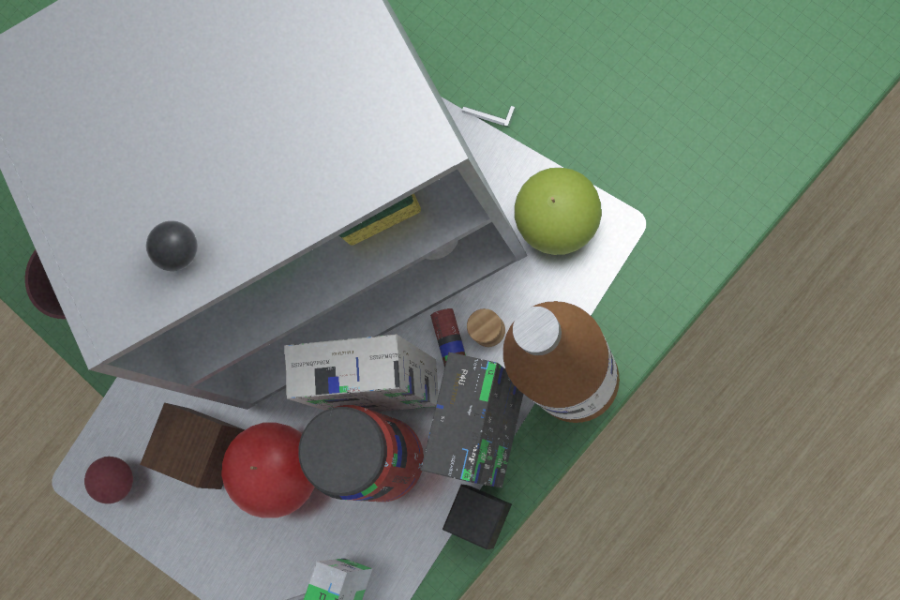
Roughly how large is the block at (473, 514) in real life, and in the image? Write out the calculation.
Real size ≈ 4.6 cm
Edges: (452, 506), (502, 527)
Size in the image = √((502 - 452)² + (527 - 506)²) = 54 px
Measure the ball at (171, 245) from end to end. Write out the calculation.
Real size ≈ 3.2 cm
Edges: (146, 245), (197, 245)
Size in the image = 197 - 146 = 51 px
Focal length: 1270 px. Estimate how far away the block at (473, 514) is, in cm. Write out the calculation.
Distance from the camera = focal length · real size / size in the image = 1270 · 4.6 / 54 = 108.2 cm
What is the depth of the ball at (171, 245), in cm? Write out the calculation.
Distance from the camera = focal length · real size / size in the image = 1270 · 3.2 / 51 = 79.7 cm
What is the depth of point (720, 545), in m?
1.981
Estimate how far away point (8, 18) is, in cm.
128.3
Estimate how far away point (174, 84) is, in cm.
88.2
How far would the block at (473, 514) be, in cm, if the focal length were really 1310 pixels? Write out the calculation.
Distance from the camera = focal length · real size / size in the image = 1310 · 4.6 / 54 = 111.6 cm
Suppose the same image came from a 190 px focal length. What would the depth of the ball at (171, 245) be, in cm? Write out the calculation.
Distance from the camera = focal length · real size / size in the image = 190 · 3.2 / 51 = 11.9 cm
